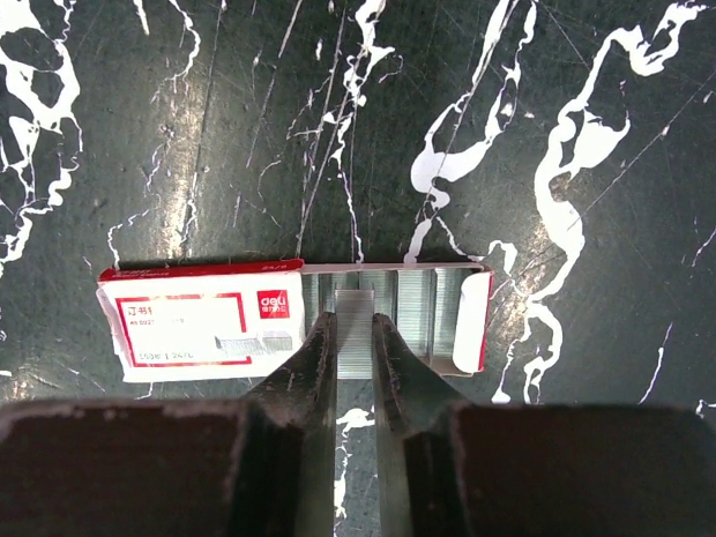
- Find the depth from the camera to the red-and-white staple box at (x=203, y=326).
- Approximately 15.2 cm
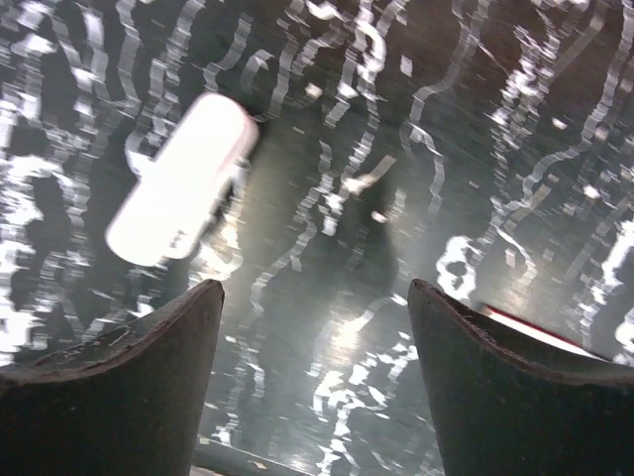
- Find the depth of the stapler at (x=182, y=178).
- Approximately 20.9 cm
